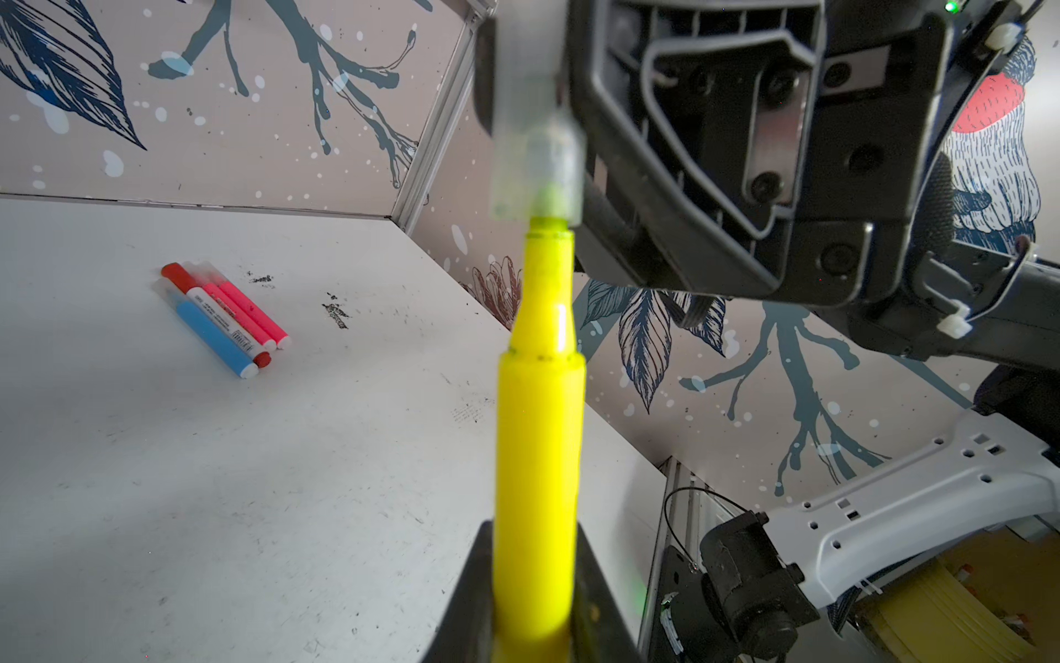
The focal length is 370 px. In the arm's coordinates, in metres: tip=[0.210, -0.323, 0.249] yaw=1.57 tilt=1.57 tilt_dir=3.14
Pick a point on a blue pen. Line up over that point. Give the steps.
Blue pen: pixel (193, 316)
Going straight down, the gripper lands: below the image
Gap right in the image ~ -0.240 m
Gap up in the image ~ 0.265 m
Image right, in the arm's axes = (cos(yaw), sin(yaw)) = (cos(1.57), sin(1.57)) = (0.001, 1.000)
Image up, in the arm's axes = (-sin(yaw), cos(yaw)) = (-1.000, 0.001)
Move = gap right * image right + gap up * image up = -0.240 * (0.001, 1.000) + 0.265 * (-1.000, 0.001) = (-0.265, -0.240) m
New position = tip + move = (0.210, -0.323) + (-0.265, -0.240) = (-0.055, -0.563) m
Distance to move = sqrt((-0.265)**2 + (-0.240)**2) = 0.358 m
Lined up to begin with (within 0.02 m)? 0.358 >= 0.02, so no
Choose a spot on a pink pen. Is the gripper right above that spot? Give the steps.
Pink pen: pixel (277, 335)
Going straight down, the gripper lands: below the image
Gap right in the image ~ -0.173 m
Gap up in the image ~ 0.287 m
Image right, in the arm's axes = (cos(yaw), sin(yaw)) = (cos(1.57), sin(1.57)) = (0.001, 1.000)
Image up, in the arm's axes = (-sin(yaw), cos(yaw)) = (-1.000, 0.001)
Move = gap right * image right + gap up * image up = -0.173 * (0.001, 1.000) + 0.287 * (-1.000, 0.001) = (-0.287, -0.173) m
New position = tip + move = (0.210, -0.323) + (-0.287, -0.173) = (-0.077, -0.496) m
Distance to move = sqrt((-0.287)**2 + (-0.173)**2) = 0.335 m
Lined up (within 0.02 m)? 0.335 >= 0.02, so no
